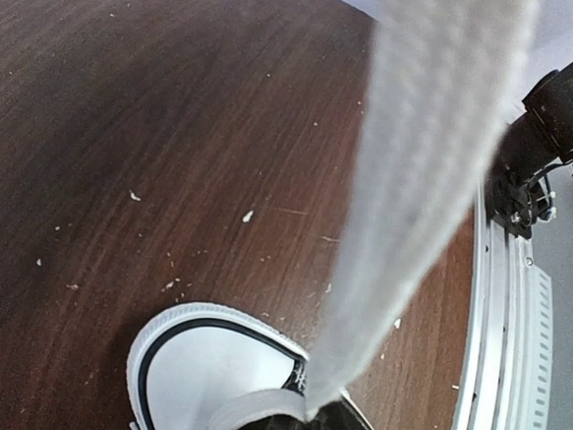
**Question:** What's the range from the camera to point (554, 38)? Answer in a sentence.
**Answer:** By my estimate, point (554, 38) is 34.4 centimetres from the camera.

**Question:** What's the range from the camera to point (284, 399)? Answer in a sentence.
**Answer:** By my estimate, point (284, 399) is 7.3 centimetres from the camera.

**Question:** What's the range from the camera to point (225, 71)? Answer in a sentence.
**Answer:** By my estimate, point (225, 71) is 24.7 centimetres from the camera.

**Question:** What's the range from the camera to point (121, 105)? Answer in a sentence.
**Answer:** By my estimate, point (121, 105) is 20.1 centimetres from the camera.

